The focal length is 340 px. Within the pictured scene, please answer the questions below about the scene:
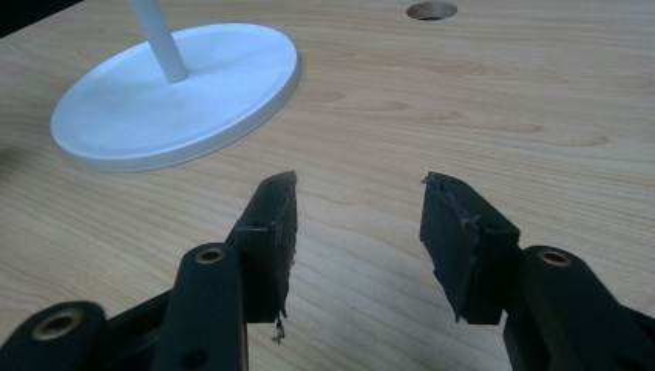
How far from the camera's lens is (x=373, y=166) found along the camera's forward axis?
202mm

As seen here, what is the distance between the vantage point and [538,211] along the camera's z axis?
0.544 feet

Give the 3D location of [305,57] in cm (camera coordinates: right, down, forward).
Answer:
(-2.0, -11.6, 30.5)

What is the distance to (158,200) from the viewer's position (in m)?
0.208

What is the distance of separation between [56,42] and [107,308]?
43.1 centimetres

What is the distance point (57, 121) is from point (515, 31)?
15.18 inches

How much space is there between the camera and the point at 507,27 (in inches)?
11.57

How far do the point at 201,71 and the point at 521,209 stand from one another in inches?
10.49

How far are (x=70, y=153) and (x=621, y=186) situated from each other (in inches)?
13.43

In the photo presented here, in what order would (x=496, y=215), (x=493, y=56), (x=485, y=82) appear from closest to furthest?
(x=496, y=215)
(x=485, y=82)
(x=493, y=56)

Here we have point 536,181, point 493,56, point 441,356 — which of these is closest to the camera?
point 441,356

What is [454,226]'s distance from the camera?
8.0cm

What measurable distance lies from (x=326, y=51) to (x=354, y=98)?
0.083 meters

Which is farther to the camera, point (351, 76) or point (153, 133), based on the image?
point (351, 76)

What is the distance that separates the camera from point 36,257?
190 mm

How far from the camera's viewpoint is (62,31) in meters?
0.451

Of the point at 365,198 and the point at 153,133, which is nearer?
the point at 365,198

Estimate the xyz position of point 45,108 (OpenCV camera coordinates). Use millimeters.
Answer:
(-261, -71, 309)

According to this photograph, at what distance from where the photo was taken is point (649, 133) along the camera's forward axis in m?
0.189

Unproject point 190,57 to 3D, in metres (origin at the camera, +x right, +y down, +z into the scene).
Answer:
(-0.128, -0.120, 0.315)

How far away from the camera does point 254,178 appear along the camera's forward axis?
20.8 cm

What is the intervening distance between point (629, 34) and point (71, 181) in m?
0.427
